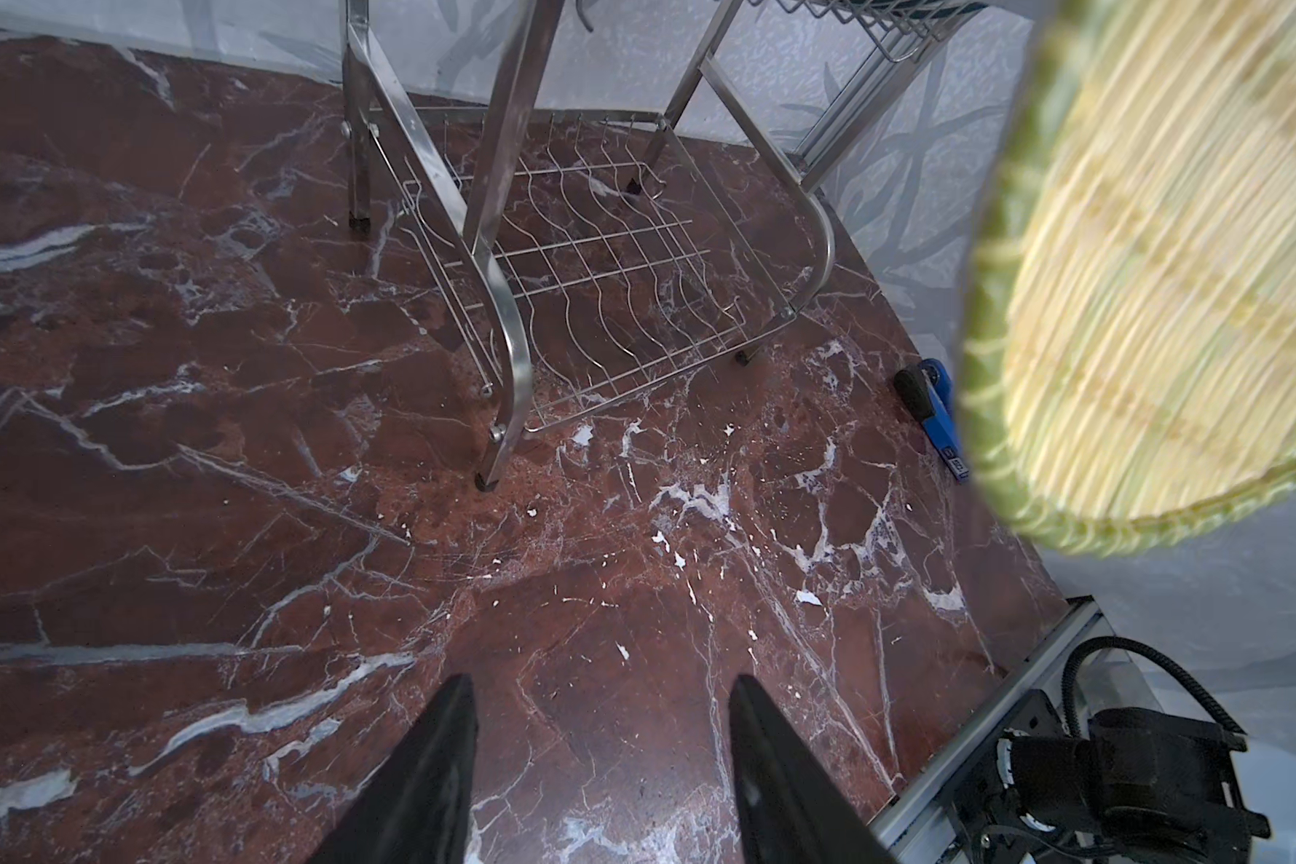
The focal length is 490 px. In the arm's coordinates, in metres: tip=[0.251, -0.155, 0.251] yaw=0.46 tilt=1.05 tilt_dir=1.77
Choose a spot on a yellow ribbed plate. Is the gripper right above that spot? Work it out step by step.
Yellow ribbed plate: at (1134, 389)
Where the gripper would land: (433, 723)
Error right in the image ≈ 0.097 m
Error up in the image ≈ 0.057 m
Image right, in the arm's axes = (cos(yaw), sin(yaw)) = (cos(0.46), sin(0.46)) = (0.896, 0.444)
Image up, in the arm's axes = (-sin(yaw), cos(yaw)) = (-0.444, 0.896)
Move = error right × image right + error up × image up = 0.097 × (0.896, 0.444) + 0.057 × (-0.444, 0.896) = (0.062, 0.094) m
New position = tip + move = (0.251, -0.155) + (0.062, 0.094) = (0.313, -0.061) m
Length of the move = √(0.062² + 0.094²) = 0.113 m
Lined up (within 0.02 m)? 0.113 ≥ 0.02, so no
